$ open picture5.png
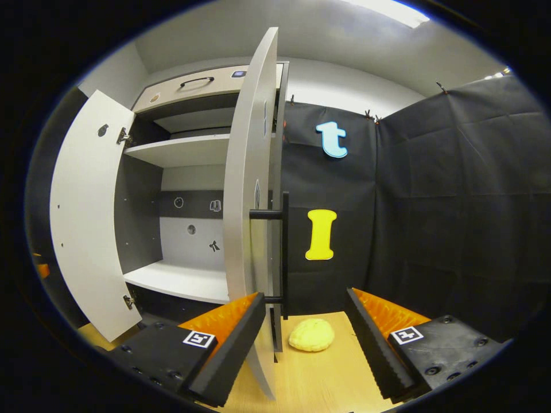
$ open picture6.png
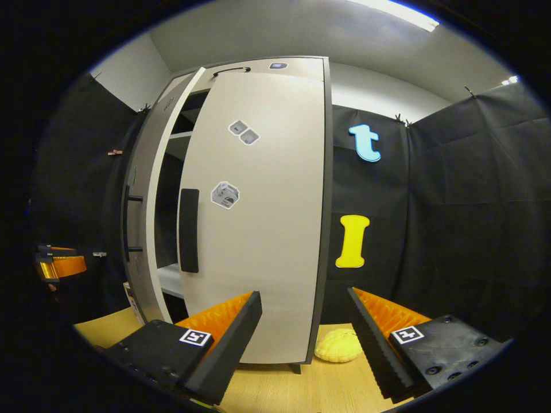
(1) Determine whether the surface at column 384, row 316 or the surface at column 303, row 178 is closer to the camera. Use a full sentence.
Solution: The surface at column 384, row 316 and the surface at column 303, row 178 differ in depth, and the closer of them is the surface at column 384, row 316.
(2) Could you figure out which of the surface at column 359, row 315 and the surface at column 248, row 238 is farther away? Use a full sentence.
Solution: Between the surface at column 359, row 315 and the surface at column 248, row 238, the one lying at greater depth is the surface at column 248, row 238.
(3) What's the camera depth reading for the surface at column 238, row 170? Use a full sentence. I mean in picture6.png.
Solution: The surface at column 238, row 170 appears at a camera distance of 26.8 centimeters.
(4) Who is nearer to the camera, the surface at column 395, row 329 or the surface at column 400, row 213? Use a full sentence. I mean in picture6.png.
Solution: Of the surface at column 395, row 329 and the surface at column 400, row 213, the one in front from the camera's view is the surface at column 395, row 329.
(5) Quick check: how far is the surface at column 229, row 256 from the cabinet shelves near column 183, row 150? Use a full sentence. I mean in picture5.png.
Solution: A string stretched from the surface at column 229, row 256 to the cabinet shelves near column 183, row 150 would measure 47.3 centimeters.
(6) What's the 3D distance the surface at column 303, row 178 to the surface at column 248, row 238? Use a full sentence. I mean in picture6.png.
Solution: The direct distance between the surface at column 303, row 178 and the surface at column 248, row 238 works out to 12.7 centimeters.
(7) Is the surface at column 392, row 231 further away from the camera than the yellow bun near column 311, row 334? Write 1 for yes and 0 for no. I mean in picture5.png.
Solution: 1
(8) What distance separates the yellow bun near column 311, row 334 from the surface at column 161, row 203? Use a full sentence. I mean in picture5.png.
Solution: The real-world distance between the yellow bun near column 311, row 334 and the surface at column 161, row 203 is approximately 81.7 centimeters.
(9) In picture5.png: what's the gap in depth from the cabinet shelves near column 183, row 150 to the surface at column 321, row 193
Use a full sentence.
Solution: The depth gap between the cabinet shelves near column 183, row 150 and the farther surface at column 321, row 193 is 48.2 centimeters.
